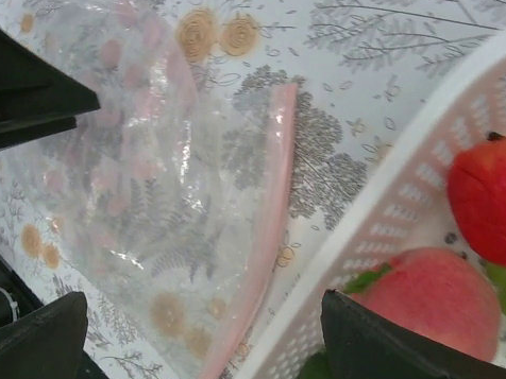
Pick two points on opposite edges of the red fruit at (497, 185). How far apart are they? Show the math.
Physical size ~ 5.6 cm
Edges: (497, 141), (497, 263)
Size in the image = 263 - 141 = 122 px
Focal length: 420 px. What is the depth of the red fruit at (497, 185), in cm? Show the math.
Distance = focal length * physical size / size in the image = 420 * 5.6 / 122 = 19.3 cm
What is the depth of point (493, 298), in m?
0.198
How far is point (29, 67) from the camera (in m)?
0.275
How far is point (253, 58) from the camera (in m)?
0.304
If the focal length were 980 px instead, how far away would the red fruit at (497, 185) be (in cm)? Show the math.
Distance = focal length * physical size / size in the image = 980 * 5.6 / 122 = 45.0 cm
